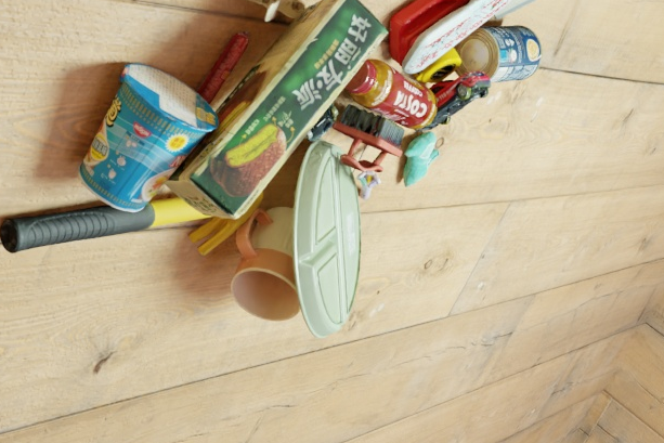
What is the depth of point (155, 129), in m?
0.85
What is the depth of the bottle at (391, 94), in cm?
117.9
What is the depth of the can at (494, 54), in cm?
130.3
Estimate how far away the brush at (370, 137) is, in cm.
119.6
